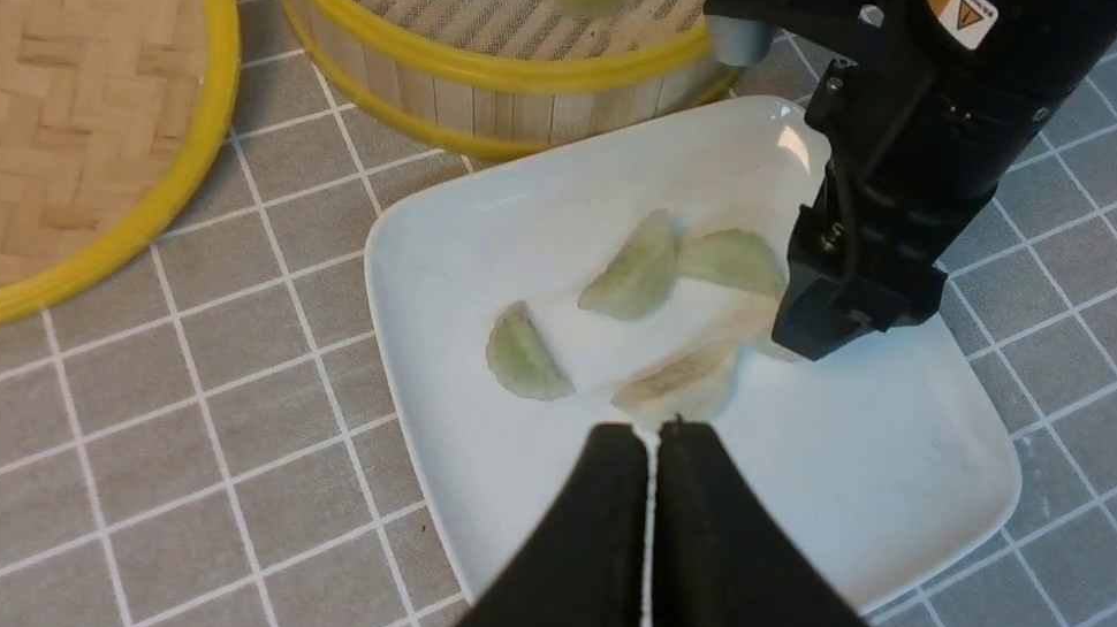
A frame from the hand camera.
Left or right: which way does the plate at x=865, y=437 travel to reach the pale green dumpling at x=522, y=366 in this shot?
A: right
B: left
B
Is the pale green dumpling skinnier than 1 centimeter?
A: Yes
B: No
B
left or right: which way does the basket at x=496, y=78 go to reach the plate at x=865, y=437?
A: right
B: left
A
